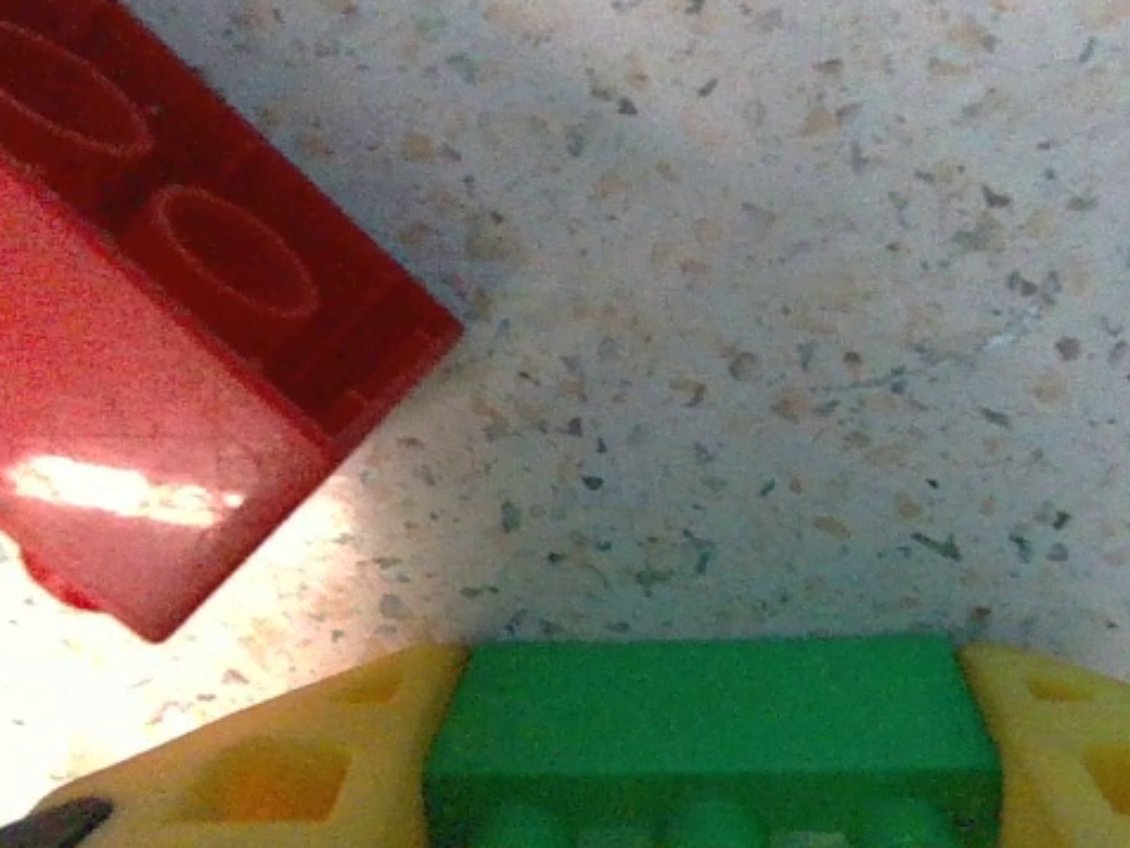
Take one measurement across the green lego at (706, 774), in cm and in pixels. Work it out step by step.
Actual size ~ 4.7 cm
Edges: (425, 774), (998, 774)
Size in the image = 998 - 425 = 573 px
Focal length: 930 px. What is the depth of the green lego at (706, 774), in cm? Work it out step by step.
Distance = focal length * actual size / size in the image = 930 * 4.7 / 573 = 7.6 cm
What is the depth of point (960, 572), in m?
0.092
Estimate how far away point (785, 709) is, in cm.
8.1
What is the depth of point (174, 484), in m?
0.056
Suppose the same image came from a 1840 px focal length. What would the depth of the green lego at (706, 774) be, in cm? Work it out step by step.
Distance = focal length * actual size / size in the image = 1840 * 4.7 / 573 = 15.1 cm
